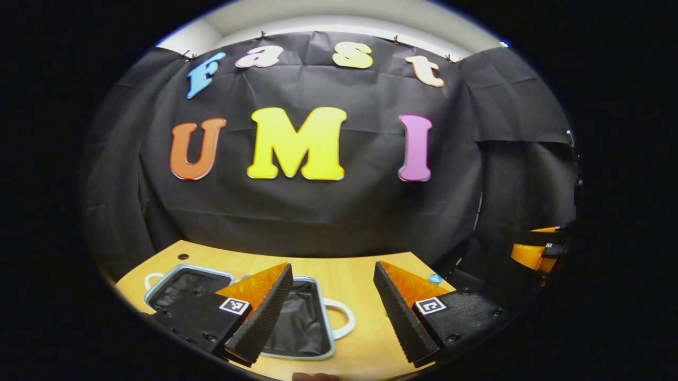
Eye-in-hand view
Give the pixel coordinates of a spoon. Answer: No spoon in this image.
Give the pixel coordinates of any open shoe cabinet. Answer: Not in view.
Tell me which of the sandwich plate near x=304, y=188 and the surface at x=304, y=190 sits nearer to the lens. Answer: Not found.
How much distance lies between the white handle near x=341, y=317 and the surface at x=218, y=257, point to point, in cm? Don't use digits. Answer: Fifty centimetres.
